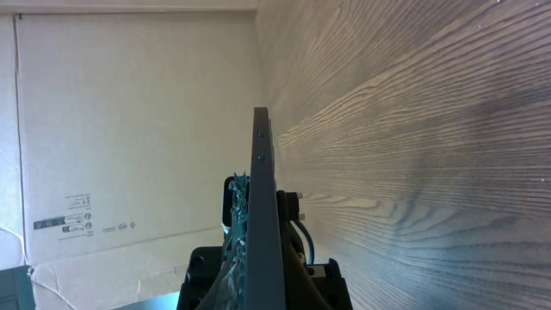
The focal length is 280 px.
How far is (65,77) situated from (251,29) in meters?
0.552

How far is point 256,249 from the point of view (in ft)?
0.238

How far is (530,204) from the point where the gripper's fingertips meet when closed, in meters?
0.220

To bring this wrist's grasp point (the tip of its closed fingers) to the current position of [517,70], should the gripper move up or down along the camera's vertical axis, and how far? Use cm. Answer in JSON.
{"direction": "up", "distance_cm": 9.4}

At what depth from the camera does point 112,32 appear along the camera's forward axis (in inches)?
31.70

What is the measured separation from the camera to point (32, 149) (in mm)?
724

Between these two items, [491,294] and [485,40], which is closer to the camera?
[485,40]

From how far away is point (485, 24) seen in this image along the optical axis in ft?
0.698

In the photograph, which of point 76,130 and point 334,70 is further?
point 76,130

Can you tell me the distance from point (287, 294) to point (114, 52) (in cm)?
92.6

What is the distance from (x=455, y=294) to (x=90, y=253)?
79.3 cm

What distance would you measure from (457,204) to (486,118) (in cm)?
8.8

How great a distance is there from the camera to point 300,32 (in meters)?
0.542

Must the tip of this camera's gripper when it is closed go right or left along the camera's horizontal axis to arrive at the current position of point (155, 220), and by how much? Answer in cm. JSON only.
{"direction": "left", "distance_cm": 31.9}

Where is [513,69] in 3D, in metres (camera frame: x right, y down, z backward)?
(0.173, -0.061, -0.199)

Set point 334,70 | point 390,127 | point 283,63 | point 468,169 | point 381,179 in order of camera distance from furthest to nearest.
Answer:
1. point 283,63
2. point 334,70
3. point 381,179
4. point 390,127
5. point 468,169

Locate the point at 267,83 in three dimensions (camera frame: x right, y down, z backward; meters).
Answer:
(-0.017, -0.213, -0.841)

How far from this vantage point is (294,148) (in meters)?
0.703

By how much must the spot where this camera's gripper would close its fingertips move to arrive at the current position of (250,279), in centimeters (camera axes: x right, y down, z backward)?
(-0.5, -0.5, 2.9)

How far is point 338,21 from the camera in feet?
1.338

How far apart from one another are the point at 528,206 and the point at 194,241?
2.371 ft

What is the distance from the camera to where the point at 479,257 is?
25.2 centimetres

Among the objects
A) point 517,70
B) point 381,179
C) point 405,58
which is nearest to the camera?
point 517,70

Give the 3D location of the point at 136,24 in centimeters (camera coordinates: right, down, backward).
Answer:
(-40.5, -38.4, -82.3)

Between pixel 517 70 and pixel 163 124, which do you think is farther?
pixel 163 124

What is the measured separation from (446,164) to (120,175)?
0.761m

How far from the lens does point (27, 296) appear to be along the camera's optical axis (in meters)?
0.677
